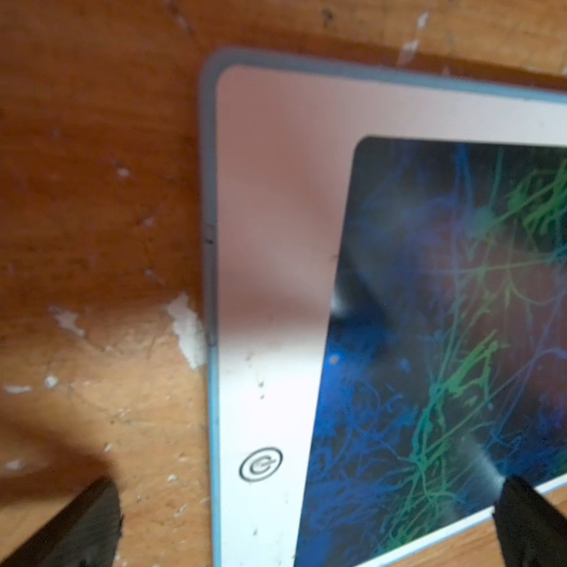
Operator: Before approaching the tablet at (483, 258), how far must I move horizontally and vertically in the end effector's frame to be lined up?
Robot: 5.1 centimeters to the right / 4.6 centimeters up
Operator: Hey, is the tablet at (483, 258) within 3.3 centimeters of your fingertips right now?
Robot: No
